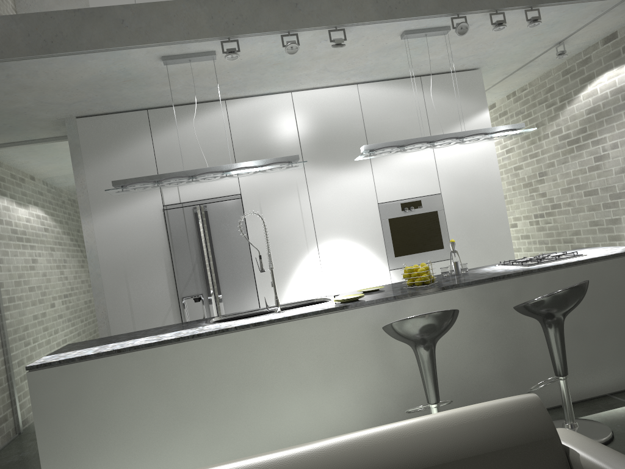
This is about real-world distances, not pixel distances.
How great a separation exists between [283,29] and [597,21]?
305cm

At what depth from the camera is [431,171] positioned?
5708 mm

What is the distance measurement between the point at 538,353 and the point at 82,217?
13.5 feet

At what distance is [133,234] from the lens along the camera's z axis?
519 cm

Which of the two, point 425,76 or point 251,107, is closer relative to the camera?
point 251,107

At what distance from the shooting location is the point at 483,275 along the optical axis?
13.0 ft

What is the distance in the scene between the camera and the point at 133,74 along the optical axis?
171 inches

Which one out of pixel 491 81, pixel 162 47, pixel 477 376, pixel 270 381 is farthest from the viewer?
pixel 491 81

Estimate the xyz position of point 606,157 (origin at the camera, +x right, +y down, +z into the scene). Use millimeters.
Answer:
(3136, -816, 5764)

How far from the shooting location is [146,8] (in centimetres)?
384

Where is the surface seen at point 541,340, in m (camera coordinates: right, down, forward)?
(1.59, 0.74, 3.76)

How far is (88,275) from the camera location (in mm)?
5723

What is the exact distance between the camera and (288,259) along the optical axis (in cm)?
542

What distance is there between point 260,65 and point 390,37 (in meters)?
1.13

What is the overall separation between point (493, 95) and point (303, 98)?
3.16 metres

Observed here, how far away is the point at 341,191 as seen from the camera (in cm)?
554

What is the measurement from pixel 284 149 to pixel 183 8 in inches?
73.7

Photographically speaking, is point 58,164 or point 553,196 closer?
point 58,164

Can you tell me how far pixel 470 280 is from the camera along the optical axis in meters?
3.74

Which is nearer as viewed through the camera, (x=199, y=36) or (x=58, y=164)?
(x=199, y=36)

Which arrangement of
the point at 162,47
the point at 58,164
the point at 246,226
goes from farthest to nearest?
the point at 58,164 → the point at 246,226 → the point at 162,47

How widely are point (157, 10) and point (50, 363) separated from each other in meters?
2.48

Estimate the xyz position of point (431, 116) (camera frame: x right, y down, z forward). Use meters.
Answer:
(1.27, -1.25, 5.74)
